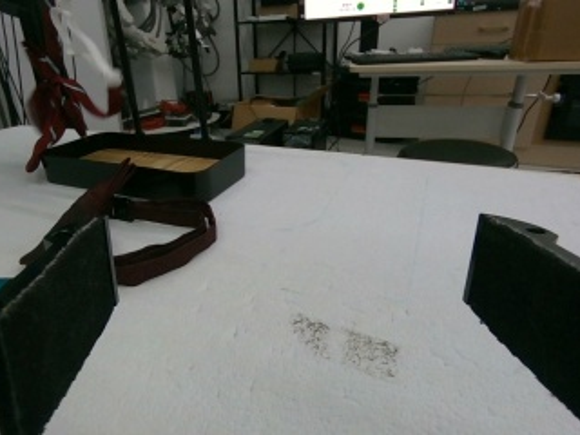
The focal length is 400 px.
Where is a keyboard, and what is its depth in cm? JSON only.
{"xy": [444, 57], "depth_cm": 138.1}
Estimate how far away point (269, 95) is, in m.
3.267
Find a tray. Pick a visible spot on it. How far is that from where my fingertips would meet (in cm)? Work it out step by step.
Where the fingertips would meet: at (279, 239), depth ≈ 11.2 cm
Tray: at (169, 176), depth ≈ 32.8 cm
Ahead = object depth - fingertip depth = 32.8 - 11.2 = 21.6 cm
Right of the fingertips ≈ -7.4 cm
Down from the fingertips ≈ -4.0 cm
Straight-line distance = sqrt(ahead^2 + right^2 + down^2) = sqrt(21.6^2 + (-7.4)^2 + (-4.0)^2) = 23.2 cm
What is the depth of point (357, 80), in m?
2.636
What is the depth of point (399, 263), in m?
0.239
